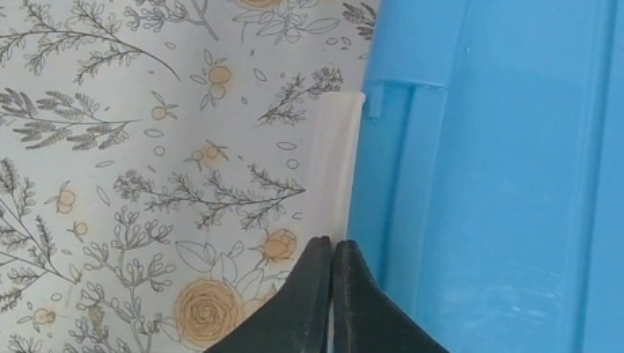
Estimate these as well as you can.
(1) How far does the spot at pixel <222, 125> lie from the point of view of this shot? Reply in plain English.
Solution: That's 13.5 in.
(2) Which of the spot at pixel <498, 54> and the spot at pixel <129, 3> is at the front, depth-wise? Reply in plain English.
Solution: The spot at pixel <498, 54> is in front.
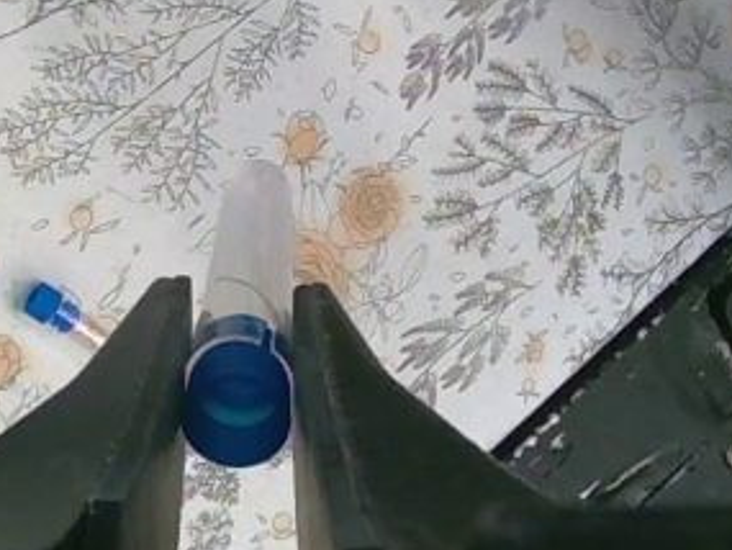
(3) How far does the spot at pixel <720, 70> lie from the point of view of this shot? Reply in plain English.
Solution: That's 20.1 in.
